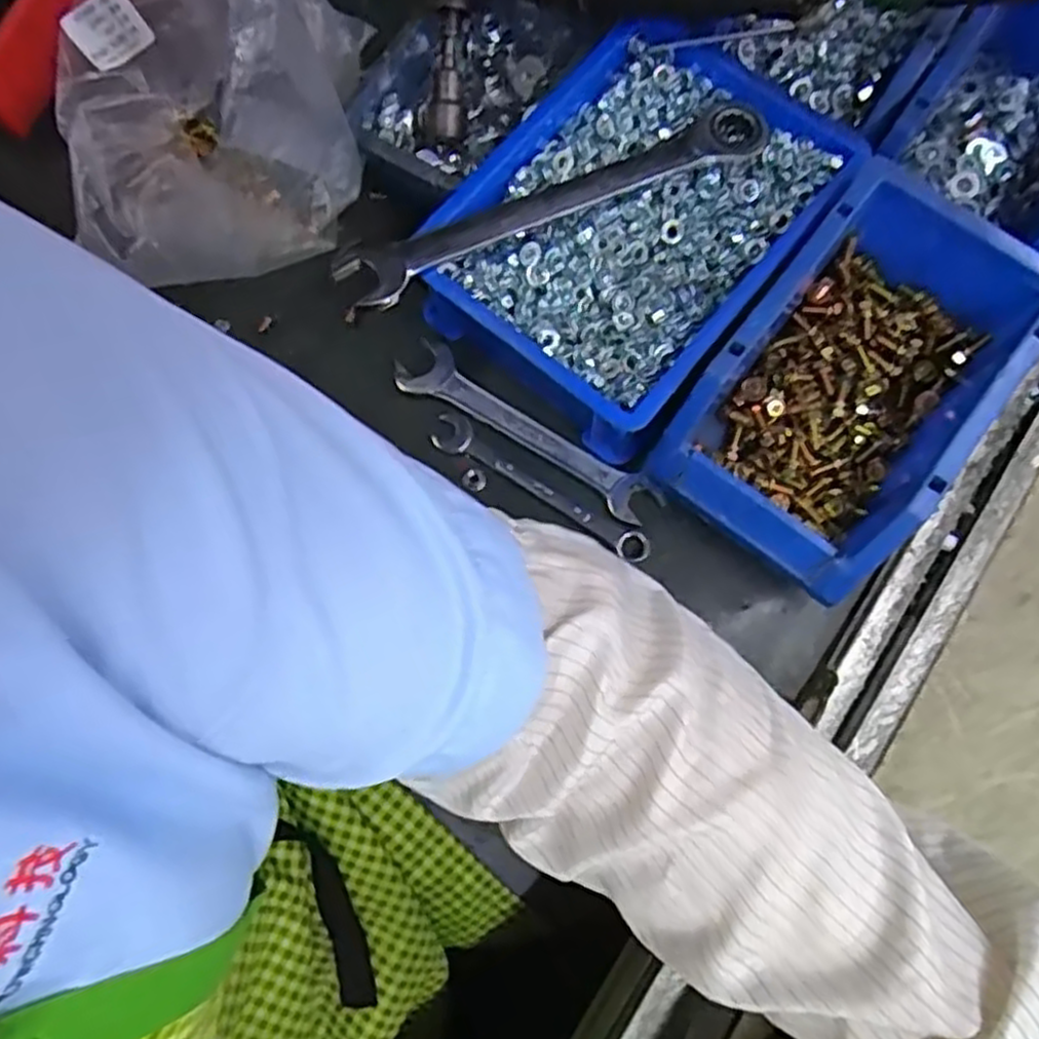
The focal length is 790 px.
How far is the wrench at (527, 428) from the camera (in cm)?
42.0
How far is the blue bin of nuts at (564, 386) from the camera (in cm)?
41.3
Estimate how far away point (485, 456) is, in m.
0.411
